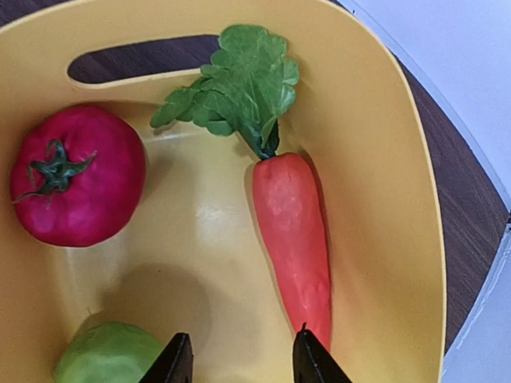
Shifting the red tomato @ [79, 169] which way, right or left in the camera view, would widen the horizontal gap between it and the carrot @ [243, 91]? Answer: left
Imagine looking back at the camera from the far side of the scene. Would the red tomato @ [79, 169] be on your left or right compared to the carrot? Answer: right
